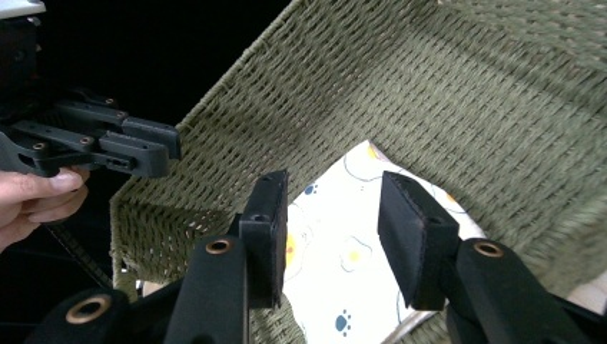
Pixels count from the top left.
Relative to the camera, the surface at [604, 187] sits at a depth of 19 centimeters.
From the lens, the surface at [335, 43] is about 31 centimeters away.
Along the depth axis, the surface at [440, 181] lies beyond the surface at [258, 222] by 18 centimeters.
